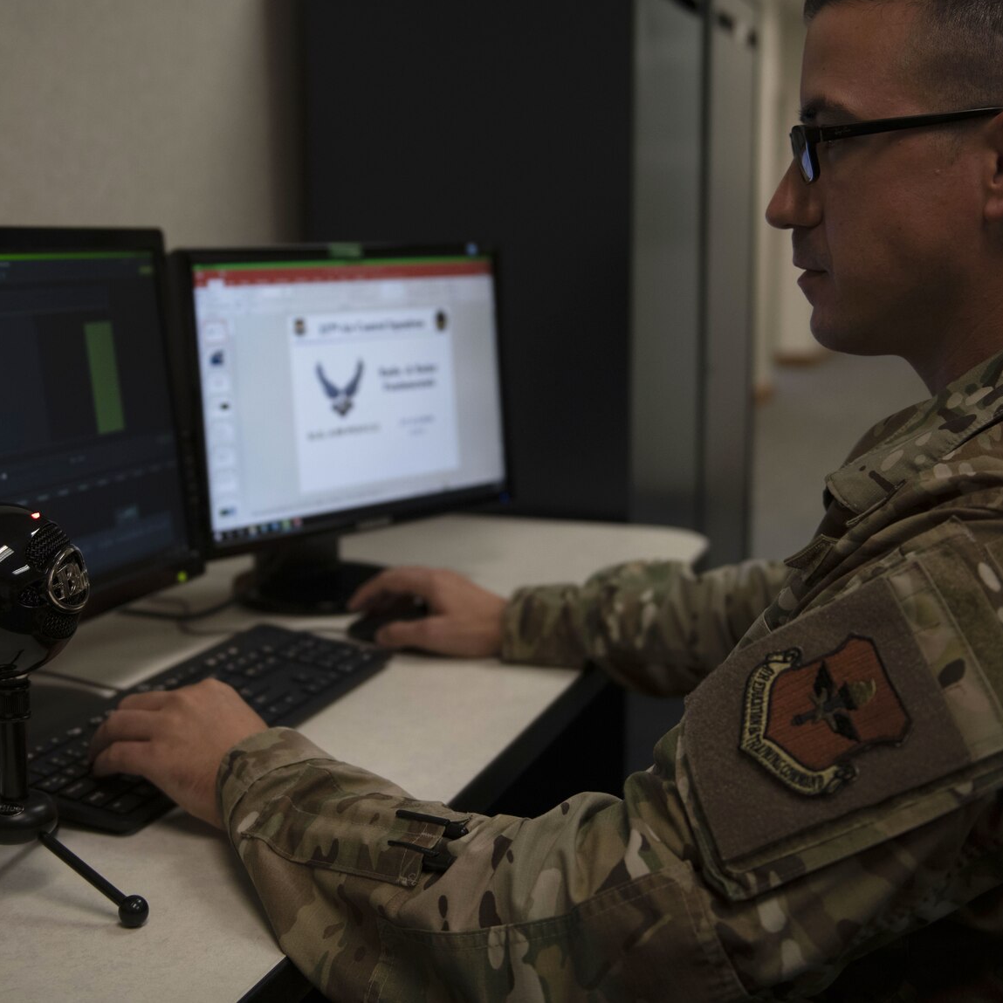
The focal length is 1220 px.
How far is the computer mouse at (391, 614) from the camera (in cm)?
139.6
